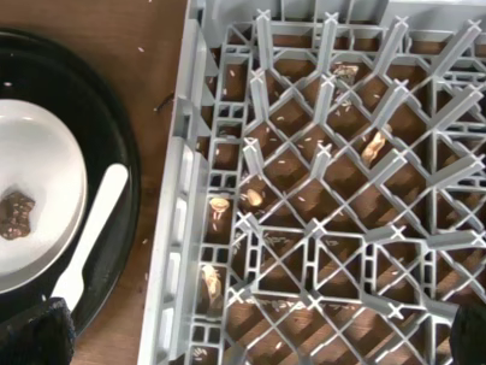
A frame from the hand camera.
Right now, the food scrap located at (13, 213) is 349 millimetres from the gripper tips.
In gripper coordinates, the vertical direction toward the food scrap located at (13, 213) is down.
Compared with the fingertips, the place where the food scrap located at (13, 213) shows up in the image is higher.
